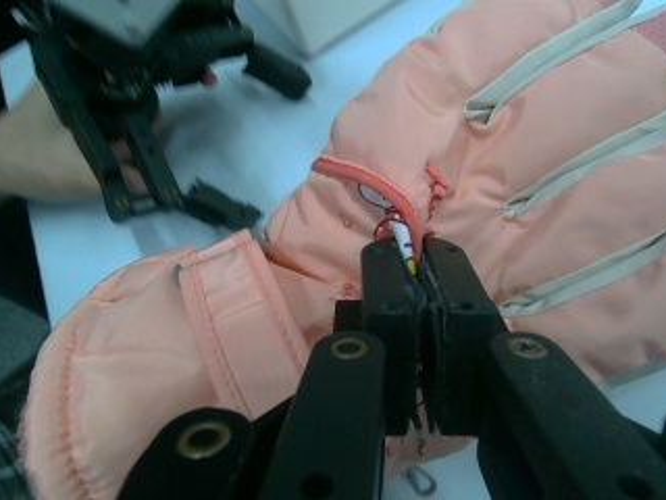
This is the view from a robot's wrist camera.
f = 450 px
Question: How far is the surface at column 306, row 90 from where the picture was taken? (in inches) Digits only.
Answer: 11.4

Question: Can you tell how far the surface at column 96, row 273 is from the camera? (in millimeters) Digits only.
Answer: 282

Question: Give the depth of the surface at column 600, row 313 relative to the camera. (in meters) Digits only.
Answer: 0.094

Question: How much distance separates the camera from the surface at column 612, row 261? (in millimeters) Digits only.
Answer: 96

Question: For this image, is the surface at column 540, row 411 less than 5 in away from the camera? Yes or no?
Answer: yes

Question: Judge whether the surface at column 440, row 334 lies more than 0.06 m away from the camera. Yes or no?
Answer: yes

